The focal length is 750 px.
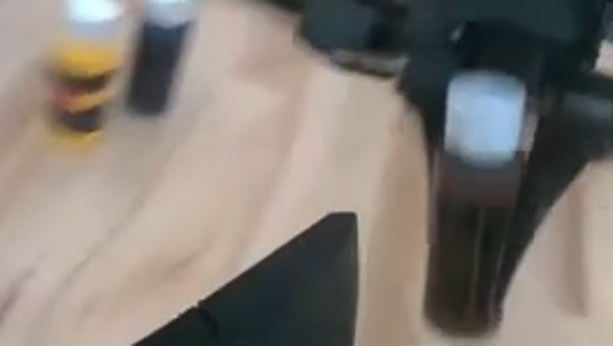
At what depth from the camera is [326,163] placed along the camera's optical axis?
1.815ft

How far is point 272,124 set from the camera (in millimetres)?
566

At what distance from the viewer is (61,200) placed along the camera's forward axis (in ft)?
1.554

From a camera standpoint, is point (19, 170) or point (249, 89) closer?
point (19, 170)

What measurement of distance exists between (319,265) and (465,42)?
8.41 inches

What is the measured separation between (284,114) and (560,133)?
327mm

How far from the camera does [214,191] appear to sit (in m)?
0.510

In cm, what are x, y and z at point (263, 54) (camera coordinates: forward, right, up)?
(61.9, -3.3, 9.6)

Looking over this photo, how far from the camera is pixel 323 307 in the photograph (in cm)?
8.1

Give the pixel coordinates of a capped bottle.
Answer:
(477, 210)

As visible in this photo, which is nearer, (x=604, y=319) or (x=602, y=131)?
(x=602, y=131)

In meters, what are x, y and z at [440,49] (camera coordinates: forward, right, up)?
(0.295, 0.053, 0.049)

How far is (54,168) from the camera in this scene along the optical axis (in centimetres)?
48.8

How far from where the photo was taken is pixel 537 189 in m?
0.275

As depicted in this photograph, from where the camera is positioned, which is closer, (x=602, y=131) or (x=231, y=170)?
(x=602, y=131)

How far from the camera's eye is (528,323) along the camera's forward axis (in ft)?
1.649

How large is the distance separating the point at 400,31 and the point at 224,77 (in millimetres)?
291
